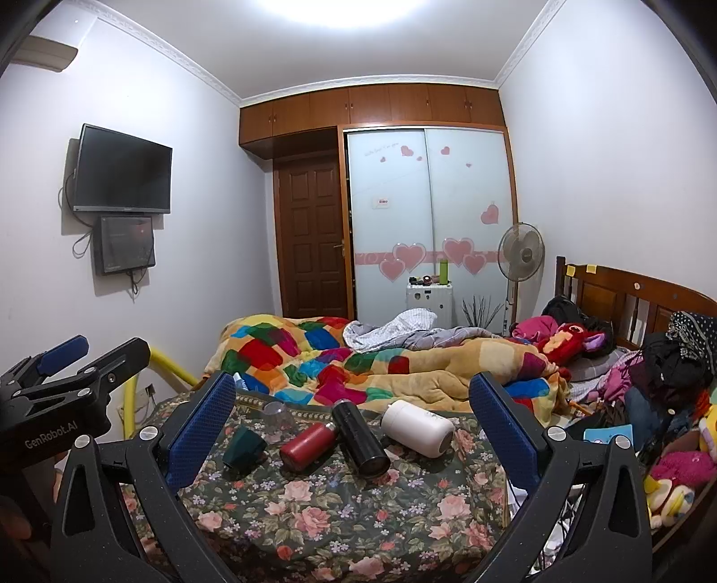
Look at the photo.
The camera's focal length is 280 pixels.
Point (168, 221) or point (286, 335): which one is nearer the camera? point (286, 335)
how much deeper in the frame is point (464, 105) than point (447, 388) 1.12 m
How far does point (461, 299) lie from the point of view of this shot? 2.27 m
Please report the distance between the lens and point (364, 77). 1.94 m
